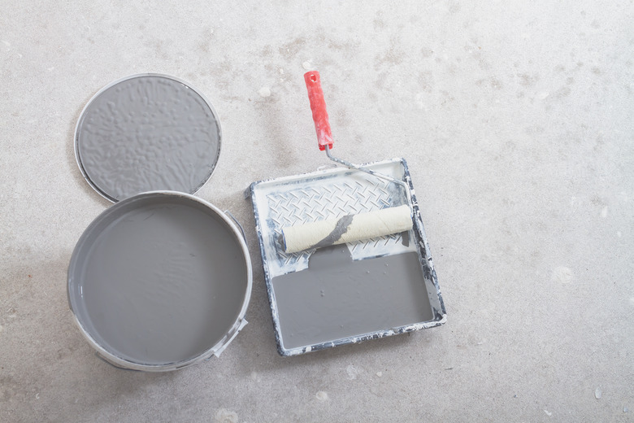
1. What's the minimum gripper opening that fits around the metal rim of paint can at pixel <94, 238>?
About 24.8 cm.
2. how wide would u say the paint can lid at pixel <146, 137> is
About 24.6 cm.
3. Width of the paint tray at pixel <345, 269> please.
About 28.9 cm.
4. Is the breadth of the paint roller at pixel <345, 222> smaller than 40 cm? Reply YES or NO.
YES.
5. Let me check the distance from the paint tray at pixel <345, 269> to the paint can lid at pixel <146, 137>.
About 40.0 cm.
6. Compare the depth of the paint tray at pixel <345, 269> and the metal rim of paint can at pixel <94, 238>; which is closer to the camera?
The metal rim of paint can.
